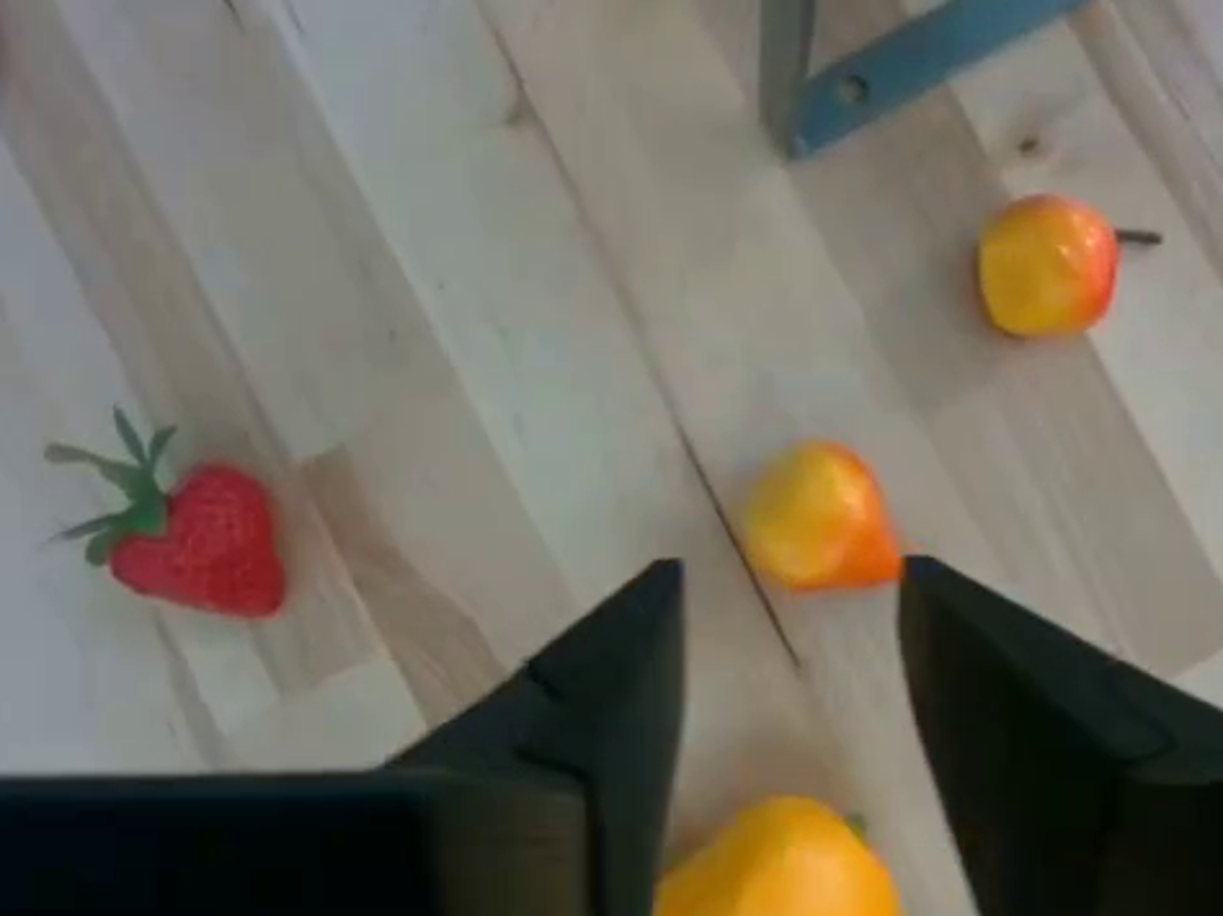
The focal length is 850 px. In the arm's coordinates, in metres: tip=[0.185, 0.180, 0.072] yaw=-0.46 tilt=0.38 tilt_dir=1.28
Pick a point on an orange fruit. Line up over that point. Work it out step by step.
Orange fruit: at (775, 865)
Going straight down, the gripper lands at: (804, 554)
Gap right in the picture ≈ -0.006 m
Gap up in the picture ≈ -0.059 m
Picture right, in the arm's axes = (cos(yaw), sin(yaw)) = (cos(-0.46), sin(-0.46)) = (0.896, -0.444)
Picture up, in the arm's axes = (-sin(yaw), cos(yaw)) = (0.444, 0.896)
Move = gap right × picture right + gap up × picture up = -0.006 × (0.896, -0.444) + (-0.059) × (0.444, 0.896) = (-0.032, -0.050) m
Target = tip + move = (0.185, 0.180) + (-0.032, -0.050) = (0.153, 0.130) m
Distance to move = √((-0.032)² + (-0.050)²) = 0.059 m
Lined up to begin with (within 0.02 m)? 0.059 ≥ 0.02, so no
